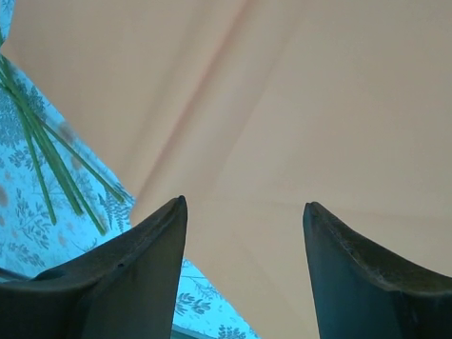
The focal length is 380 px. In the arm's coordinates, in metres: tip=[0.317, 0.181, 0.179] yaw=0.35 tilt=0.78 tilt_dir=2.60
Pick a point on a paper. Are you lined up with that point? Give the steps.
Paper: pixel (323, 76)
Where the gripper would land if lowered vertically: (361, 133)
Error right in the picture ≈ -0.033 m
Error up in the picture ≈ 0.042 m
Picture right, in the arm's axes = (cos(yaw), sin(yaw)) = (cos(0.35), sin(0.35)) = (0.939, 0.343)
Picture up, in the arm's axes = (-sin(yaw), cos(yaw)) = (-0.343, 0.939)
Move = error right * picture right + error up * picture up = -0.033 * (0.939, 0.343) + 0.042 * (-0.343, 0.939) = (-0.045, 0.028) m
Target = tip + move = (0.317, 0.181) + (-0.045, 0.028) = (0.272, 0.209) m
Length of the move = sqrt((-0.045)^2 + 0.028^2) = 0.053 m
Lined up (within 0.02 m)? 0.053 >= 0.02, so no
